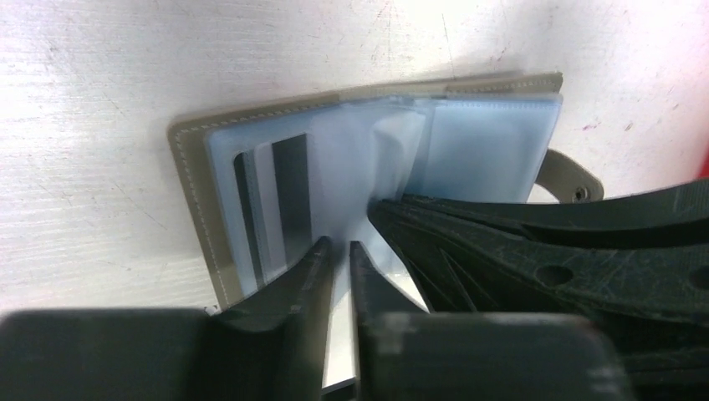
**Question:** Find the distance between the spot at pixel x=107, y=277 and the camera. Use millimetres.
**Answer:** approximately 134 mm

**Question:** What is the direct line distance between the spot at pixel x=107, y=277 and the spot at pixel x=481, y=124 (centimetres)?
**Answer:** approximately 15.5 cm

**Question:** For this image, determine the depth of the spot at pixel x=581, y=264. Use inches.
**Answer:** approximately 4.0 in

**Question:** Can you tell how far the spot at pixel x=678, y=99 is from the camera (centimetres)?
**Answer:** approximately 23.4 cm

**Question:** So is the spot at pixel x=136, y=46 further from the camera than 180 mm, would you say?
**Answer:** no

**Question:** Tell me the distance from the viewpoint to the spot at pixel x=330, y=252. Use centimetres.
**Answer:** approximately 14.8 cm

